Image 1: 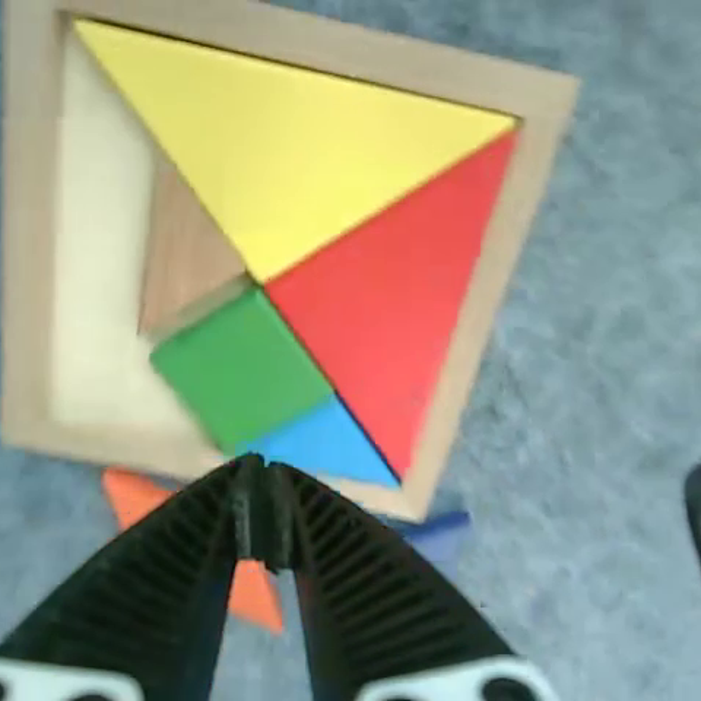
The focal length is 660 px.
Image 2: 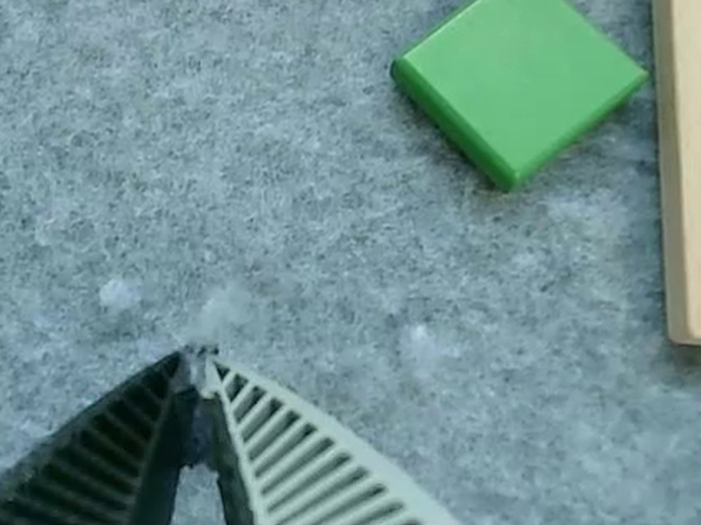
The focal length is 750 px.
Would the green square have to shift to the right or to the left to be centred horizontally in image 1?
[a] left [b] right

b

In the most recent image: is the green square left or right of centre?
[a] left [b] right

b

